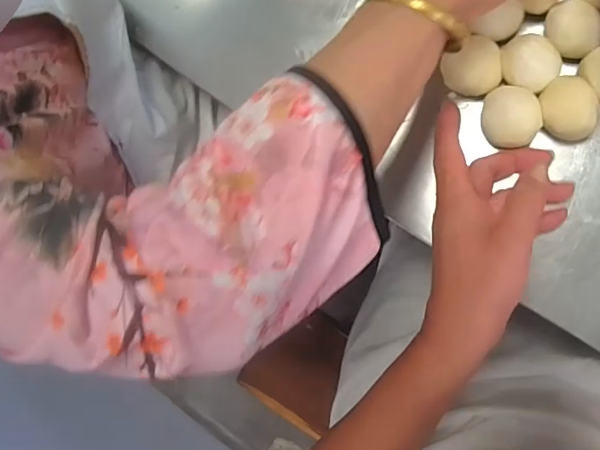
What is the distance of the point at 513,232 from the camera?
28.1 cm

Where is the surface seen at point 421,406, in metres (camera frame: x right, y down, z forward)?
(0.069, 0.111, 0.301)

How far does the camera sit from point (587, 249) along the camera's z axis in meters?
0.344

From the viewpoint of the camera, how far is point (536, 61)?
323 millimetres

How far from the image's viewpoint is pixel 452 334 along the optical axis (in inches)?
11.40

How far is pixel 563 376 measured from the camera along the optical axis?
1.457 ft

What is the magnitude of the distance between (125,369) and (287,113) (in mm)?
124

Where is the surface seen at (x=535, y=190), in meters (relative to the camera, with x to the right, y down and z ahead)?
(0.139, -0.021, 0.289)

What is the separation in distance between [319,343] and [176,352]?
1.307 feet

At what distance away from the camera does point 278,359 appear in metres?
0.595

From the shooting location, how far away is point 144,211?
0.199 meters

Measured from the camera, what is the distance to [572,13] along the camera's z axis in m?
0.310

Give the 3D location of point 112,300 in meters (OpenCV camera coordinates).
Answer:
(-0.074, 0.028, 0.191)

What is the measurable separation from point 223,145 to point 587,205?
279 mm

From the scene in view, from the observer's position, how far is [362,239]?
0.832 ft
